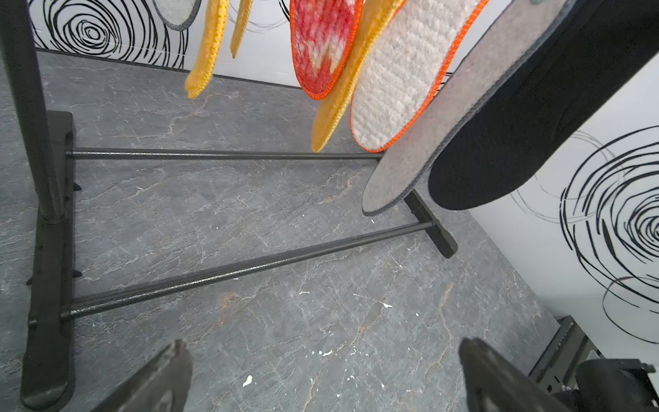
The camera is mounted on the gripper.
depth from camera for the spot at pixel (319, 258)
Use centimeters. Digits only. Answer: 42.8
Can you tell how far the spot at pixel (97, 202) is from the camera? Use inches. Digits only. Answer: 12.8
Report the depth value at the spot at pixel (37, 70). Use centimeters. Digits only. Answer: 18.0
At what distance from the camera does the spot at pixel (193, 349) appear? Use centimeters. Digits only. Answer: 29.0
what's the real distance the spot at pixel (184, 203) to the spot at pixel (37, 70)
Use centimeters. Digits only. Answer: 21.2
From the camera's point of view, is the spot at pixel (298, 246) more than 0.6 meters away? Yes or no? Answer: no
